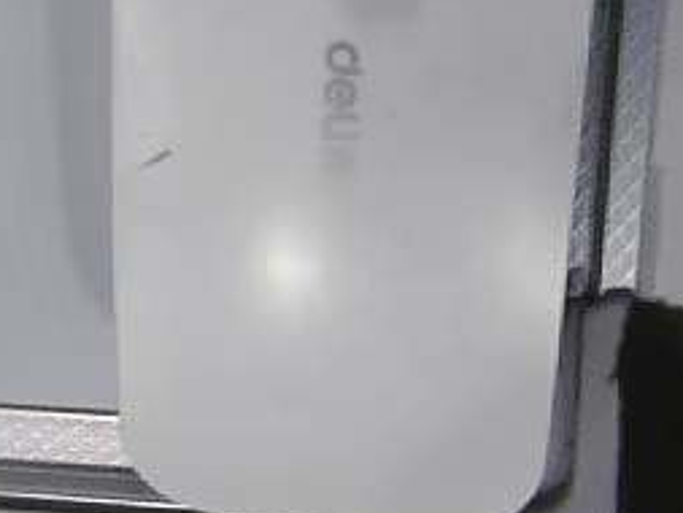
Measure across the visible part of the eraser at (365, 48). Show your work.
Physical size: about 6.2 cm
Endpoints: (111, 35), (588, 60)
Apparent size = sqrt((588 - 111)^2 + (60 - 35)^2) = 478 px
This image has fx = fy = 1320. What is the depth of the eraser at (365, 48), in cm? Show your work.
Depth = focal length * physical size / apparent size = 1320 * 6.2 / 478 = 17.1 cm
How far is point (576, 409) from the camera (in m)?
0.211
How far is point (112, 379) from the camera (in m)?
0.227
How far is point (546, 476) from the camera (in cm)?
21.5
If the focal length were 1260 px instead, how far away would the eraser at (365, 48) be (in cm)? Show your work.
Depth = focal length * physical size / apparent size = 1260 * 6.2 / 478 = 16.3 cm
